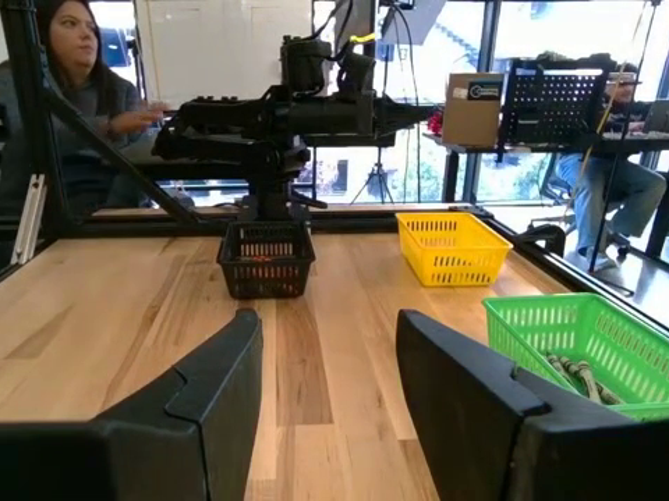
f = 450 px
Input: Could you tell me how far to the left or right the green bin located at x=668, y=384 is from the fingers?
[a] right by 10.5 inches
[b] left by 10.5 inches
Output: [a] right by 10.5 inches
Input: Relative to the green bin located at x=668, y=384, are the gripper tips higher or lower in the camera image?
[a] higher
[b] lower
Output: [a] higher
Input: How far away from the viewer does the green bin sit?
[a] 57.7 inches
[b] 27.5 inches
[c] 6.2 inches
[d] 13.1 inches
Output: [d] 13.1 inches
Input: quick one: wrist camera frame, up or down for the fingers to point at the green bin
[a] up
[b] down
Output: [b] down
